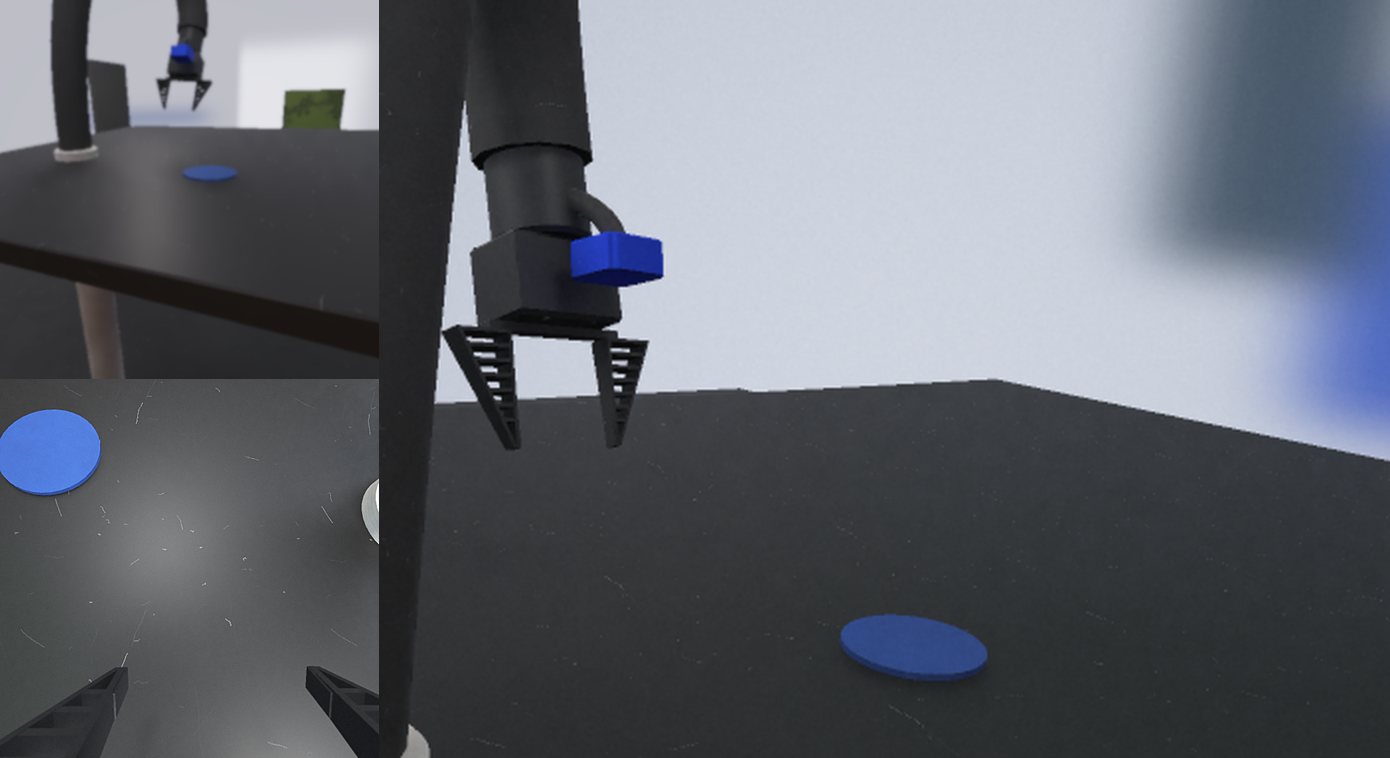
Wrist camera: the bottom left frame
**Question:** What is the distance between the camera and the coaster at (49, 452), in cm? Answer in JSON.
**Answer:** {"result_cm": 22.4}

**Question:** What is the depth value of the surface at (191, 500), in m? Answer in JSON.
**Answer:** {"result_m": 0.223}

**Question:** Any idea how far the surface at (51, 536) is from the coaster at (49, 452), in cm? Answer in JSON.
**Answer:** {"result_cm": 8.0}

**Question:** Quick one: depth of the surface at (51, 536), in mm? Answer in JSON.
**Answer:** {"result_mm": 206}

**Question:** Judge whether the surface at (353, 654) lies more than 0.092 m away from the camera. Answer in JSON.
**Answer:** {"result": true}

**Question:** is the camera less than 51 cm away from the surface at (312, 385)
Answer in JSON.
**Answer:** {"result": true}

